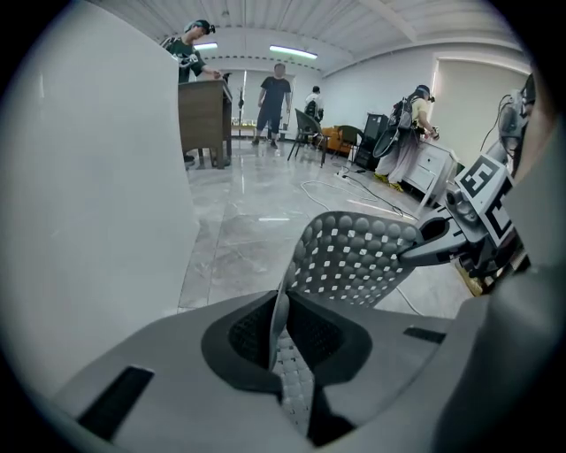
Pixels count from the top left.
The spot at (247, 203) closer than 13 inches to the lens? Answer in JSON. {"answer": false}
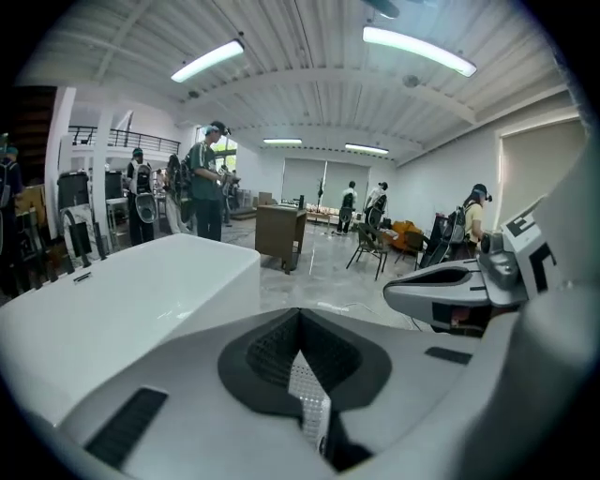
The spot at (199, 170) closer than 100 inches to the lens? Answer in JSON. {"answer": true}
